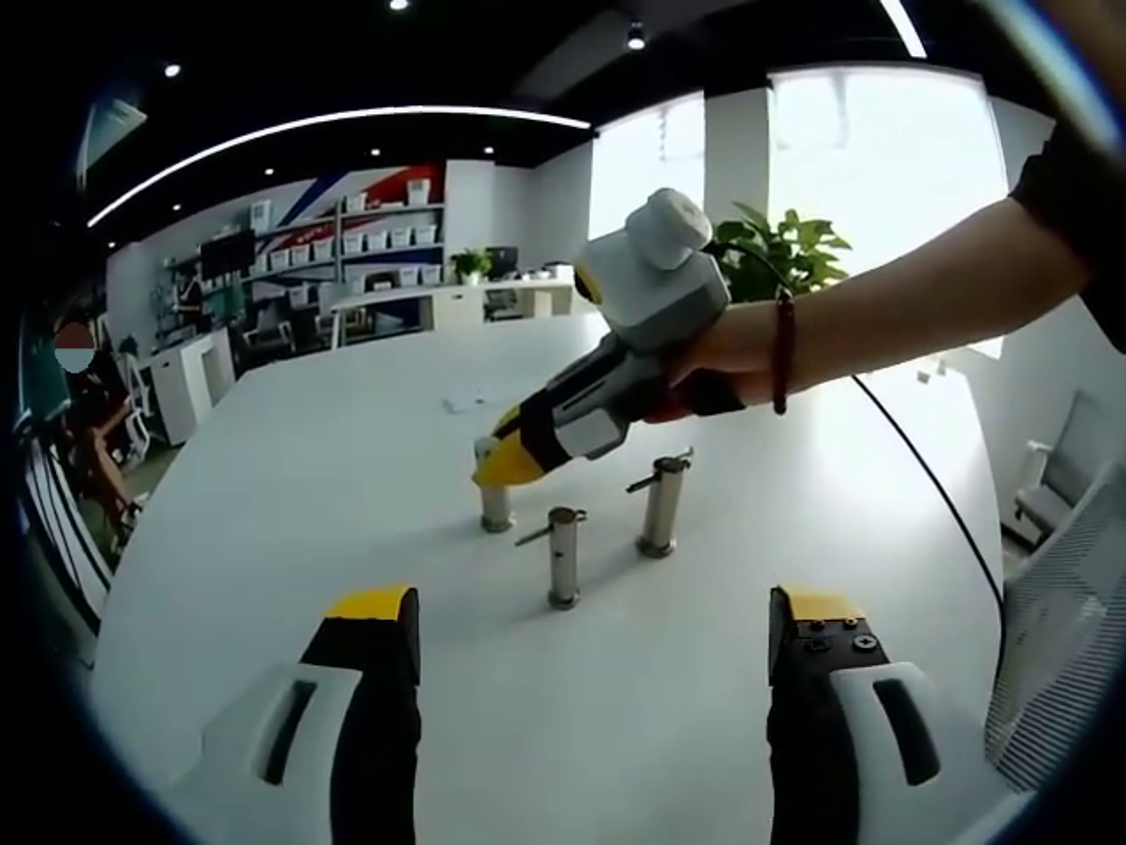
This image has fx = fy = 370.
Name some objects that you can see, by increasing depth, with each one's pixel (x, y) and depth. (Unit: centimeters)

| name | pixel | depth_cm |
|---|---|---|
| metal cylinder pin | [657, 539] | 22.9 |
| metal cylinder pin | [497, 514] | 24.5 |
| green potted plant | [817, 249] | 65.3 |
| white desk | [444, 307] | 265.7 |
| green potted plant | [470, 266] | 304.1 |
| white storage bin | [322, 250] | 362.4 |
| white storage bin | [352, 243] | 381.0 |
| white storage bin | [419, 191] | 404.4 |
| white storage bin | [424, 235] | 435.0 |

